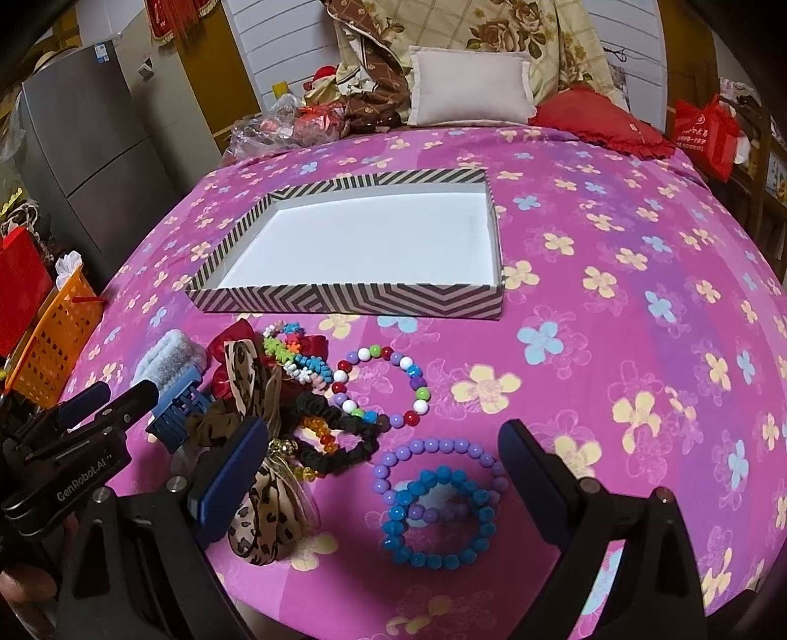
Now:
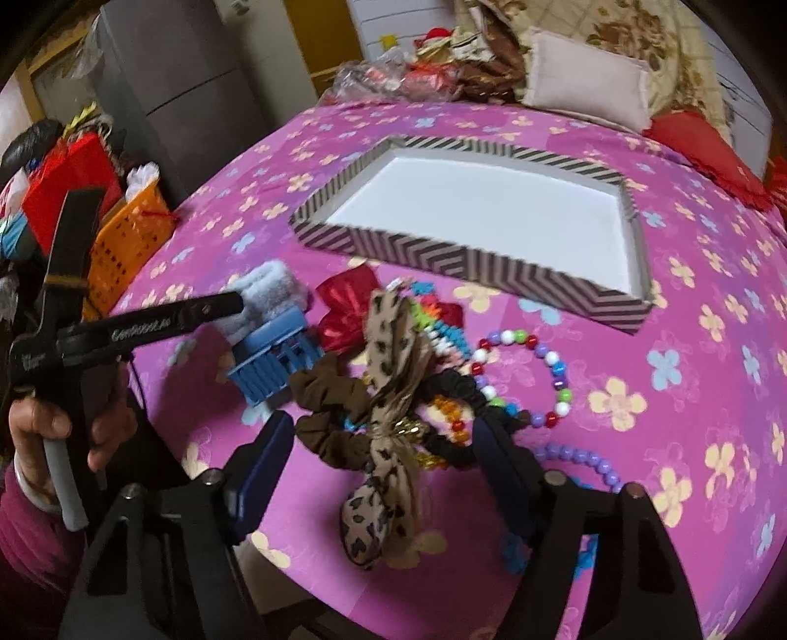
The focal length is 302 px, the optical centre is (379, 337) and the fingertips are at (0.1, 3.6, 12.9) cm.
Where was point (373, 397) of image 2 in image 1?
[242, 426]
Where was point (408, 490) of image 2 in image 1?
[289, 498]
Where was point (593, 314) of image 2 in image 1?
[448, 313]
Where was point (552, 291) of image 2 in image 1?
[400, 302]
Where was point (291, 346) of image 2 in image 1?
[190, 399]
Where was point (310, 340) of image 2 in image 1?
[204, 391]
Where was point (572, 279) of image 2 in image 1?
[412, 287]
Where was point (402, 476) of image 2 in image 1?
[281, 488]
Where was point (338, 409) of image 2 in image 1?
[224, 441]
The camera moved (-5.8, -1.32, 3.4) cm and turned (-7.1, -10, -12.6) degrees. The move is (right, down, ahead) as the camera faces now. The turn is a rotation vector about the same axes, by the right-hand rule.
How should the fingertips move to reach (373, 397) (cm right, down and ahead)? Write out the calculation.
In image 1: (242, 426)
Lens distortion: too large to triangulate
Estimated depth ≈ 14.9 cm
Right of the camera = (x − centre x) × depth / focal length = (373 − 379) × 14.9 / 302 = -0.3 cm
Down from the camera = (y − centre y) × depth / focal length = (397 − 337) × 14.9 / 302 = 3.0 cm
From the fingertips = (right, down, depth) − fingertips = (-0.3, 3.0, 14.9) − (0.1, 3.6, 12.9) = (-0.4, -0.6, 2.0) cm
Would the fingertips close on that exact spot? no
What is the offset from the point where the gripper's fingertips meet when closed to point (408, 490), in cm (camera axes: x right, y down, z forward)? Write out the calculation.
In image 1: (289, 498)
Lens distortion: too large to triangulate
Estimated depth ≈ 14.0 cm
Right of the camera ≈ 1.5 cm
Down from the camera ≈ 7.8 cm
From the fingertips = (right, down, depth) − fingertips = (1.5, 7.8, 14.0) − (0.1, 3.6, 12.9) = (1.4, 4.2, 1.1) cm
Would the fingertips close on that exact spot? no
